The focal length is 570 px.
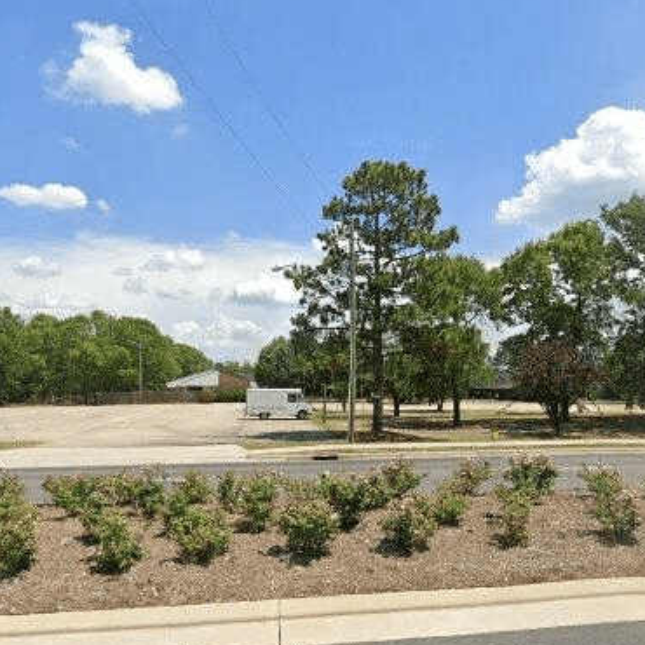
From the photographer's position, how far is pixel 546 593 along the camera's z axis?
5.43 meters

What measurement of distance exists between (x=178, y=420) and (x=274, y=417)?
774 centimetres

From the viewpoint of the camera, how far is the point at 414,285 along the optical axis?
2585cm

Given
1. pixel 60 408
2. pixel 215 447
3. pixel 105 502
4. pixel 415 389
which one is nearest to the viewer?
pixel 105 502

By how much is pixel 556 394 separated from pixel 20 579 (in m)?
25.4

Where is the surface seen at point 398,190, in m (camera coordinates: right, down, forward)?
(3.45, -5.69, 26.29)

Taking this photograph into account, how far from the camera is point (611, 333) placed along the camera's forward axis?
3233 centimetres

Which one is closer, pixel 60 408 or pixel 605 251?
pixel 605 251

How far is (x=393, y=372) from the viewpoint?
2740 centimetres

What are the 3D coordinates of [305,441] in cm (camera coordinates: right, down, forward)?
(-70, 544, 2497)

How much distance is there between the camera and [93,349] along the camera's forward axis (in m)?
75.5

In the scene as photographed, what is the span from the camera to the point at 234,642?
4.51 m

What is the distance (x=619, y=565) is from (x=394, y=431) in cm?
2390

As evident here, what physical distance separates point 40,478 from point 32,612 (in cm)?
1101

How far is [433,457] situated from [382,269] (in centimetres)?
1040

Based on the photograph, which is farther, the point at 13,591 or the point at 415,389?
the point at 415,389

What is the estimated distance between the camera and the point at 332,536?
6585mm

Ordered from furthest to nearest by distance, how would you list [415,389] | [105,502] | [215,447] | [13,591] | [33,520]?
[415,389]
[215,447]
[105,502]
[33,520]
[13,591]

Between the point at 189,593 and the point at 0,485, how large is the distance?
16.2 feet

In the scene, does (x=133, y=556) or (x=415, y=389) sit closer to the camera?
(x=133, y=556)

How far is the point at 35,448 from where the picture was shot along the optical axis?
23.4 metres

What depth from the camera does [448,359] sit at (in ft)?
89.6

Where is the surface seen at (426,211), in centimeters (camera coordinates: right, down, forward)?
(476, -483, 2649)
